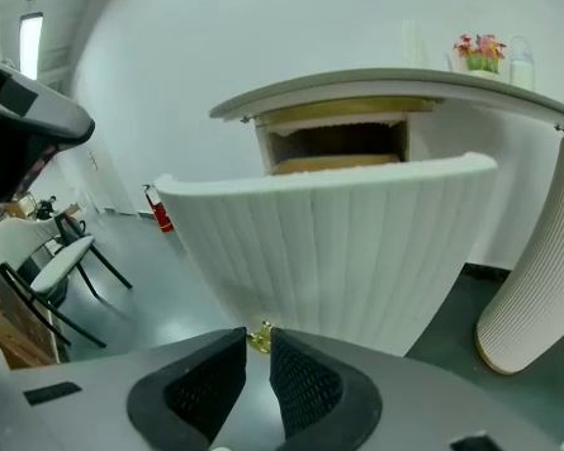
Query: Now find how far point (161,297) is from point (153,191). (in centimeters) Answer in a sentence.
Result: They're about 94cm apart.
Query: Please tell me the depth of point (107,103) as seen from the camera. (in centimeters) Tell me briefly.
Result: Around 125cm.
Query: Compute the norm of the vector from point (107,103) to point (147,161). (in centimeters) Answer in a sentence.
Result: They're about 83cm apart.
Query: Compute the depth of point (209,131) in camera coordinates. (in centimeters) Tell me briefly.
Result: Estimated at 98cm.
Query: Is point (147,161) nearer to the camera than point (175,89), or the other way round? Tell me briefly.
Result: Going with point (175,89).
Query: Is point (161,297) or point (153,191) the nearer one? Tell me briefly.
Result: Point (161,297), it seems.
